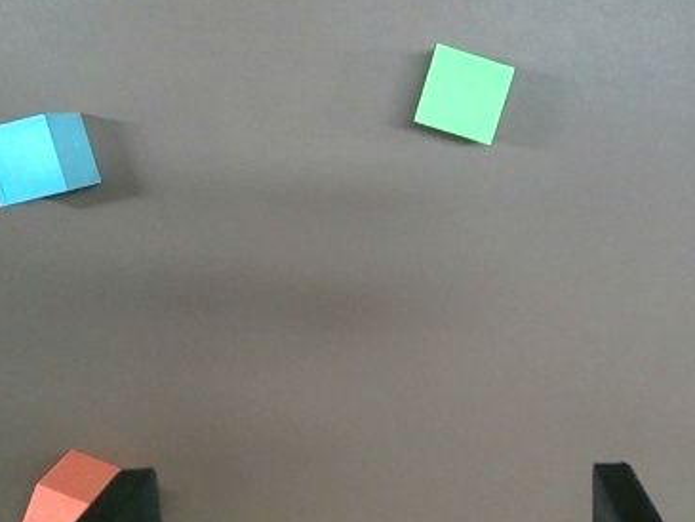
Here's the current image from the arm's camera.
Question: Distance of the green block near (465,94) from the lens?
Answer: 533 mm

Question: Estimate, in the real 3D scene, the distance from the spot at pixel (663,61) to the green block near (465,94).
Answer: 171 mm

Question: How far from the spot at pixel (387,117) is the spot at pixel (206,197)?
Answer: 169 mm

